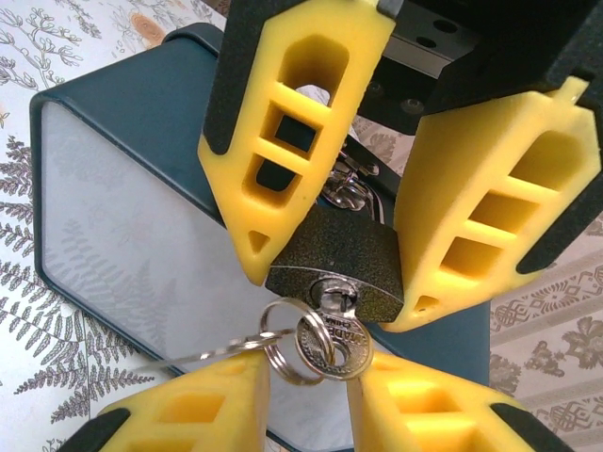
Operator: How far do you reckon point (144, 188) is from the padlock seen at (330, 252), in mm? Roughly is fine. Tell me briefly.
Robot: Close to 62 millimeters.
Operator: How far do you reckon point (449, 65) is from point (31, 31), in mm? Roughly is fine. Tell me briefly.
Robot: Close to 295 millimeters.
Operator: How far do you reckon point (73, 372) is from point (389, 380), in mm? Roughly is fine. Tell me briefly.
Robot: Close to 167 millimeters.
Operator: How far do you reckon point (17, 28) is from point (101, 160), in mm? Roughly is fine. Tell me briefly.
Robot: Close to 229 millimeters.
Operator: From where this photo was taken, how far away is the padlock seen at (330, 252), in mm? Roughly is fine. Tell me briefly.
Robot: Roughly 86 millimeters from the viewpoint.
